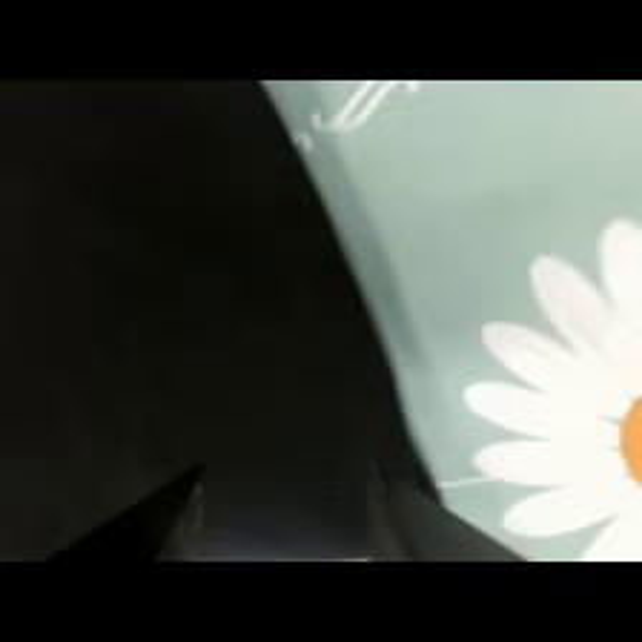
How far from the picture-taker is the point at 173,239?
0.206 m

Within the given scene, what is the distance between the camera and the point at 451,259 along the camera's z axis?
0.184m

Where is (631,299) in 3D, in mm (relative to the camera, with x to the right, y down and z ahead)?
(88, -14, 164)

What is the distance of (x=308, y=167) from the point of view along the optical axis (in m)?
0.191

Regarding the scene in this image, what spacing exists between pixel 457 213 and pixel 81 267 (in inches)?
4.72

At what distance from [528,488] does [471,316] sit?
53 millimetres

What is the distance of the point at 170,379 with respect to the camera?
216 millimetres

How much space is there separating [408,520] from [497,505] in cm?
5.7

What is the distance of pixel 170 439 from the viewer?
0.726 feet

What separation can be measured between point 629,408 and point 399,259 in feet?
0.239

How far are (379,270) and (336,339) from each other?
0.025m

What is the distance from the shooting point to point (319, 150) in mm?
188

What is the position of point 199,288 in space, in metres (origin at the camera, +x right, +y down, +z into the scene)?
(-0.025, -0.022, 0.207)

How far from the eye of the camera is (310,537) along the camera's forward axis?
215 mm

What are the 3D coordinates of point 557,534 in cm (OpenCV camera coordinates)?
(8.1, 5.2, 19.2)

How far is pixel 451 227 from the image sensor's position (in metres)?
0.184

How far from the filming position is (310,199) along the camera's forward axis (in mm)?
193

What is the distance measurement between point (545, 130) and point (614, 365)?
0.062 m
